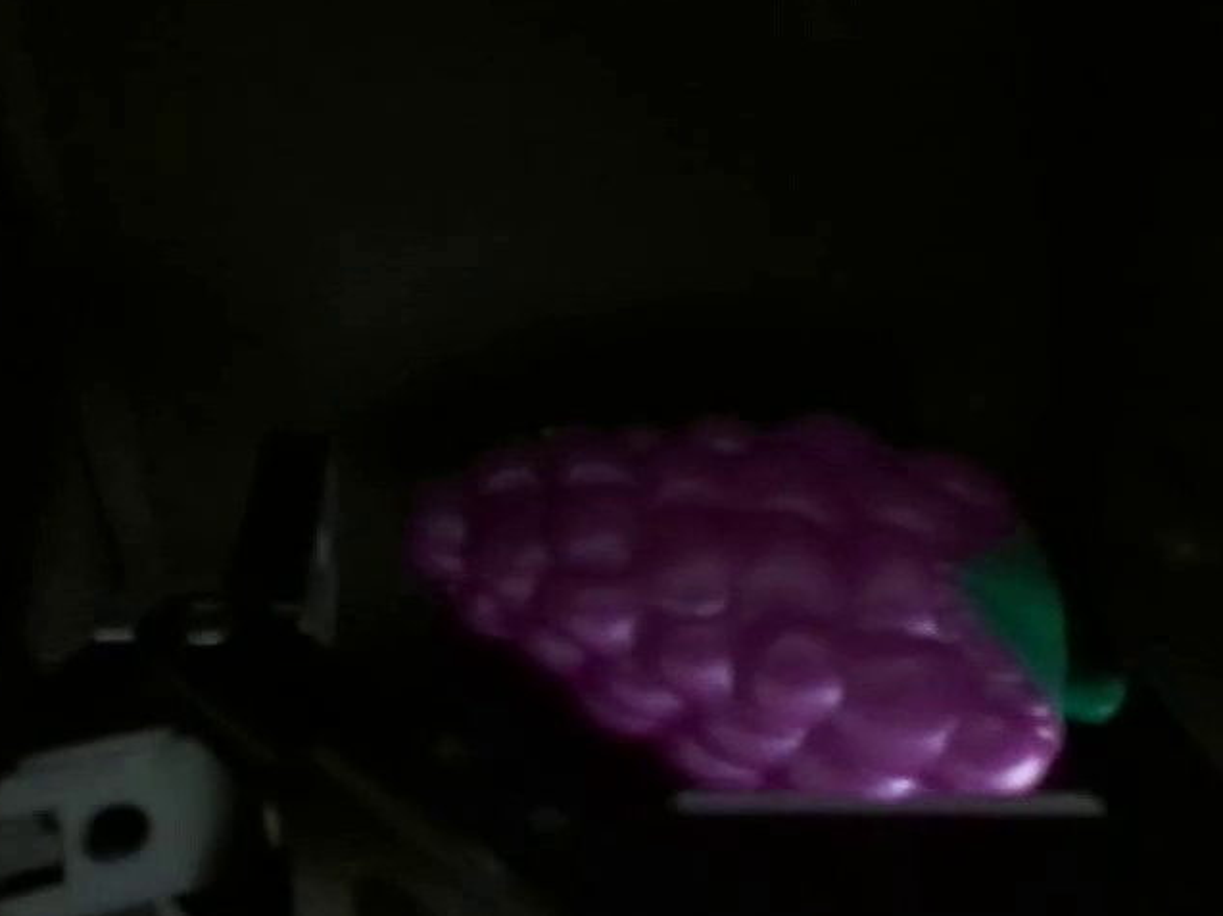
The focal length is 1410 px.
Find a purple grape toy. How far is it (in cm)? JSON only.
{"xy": [732, 565], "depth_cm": 15.6}
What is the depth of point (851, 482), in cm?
16.3
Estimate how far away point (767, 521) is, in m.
0.16
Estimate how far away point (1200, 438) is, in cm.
16.6
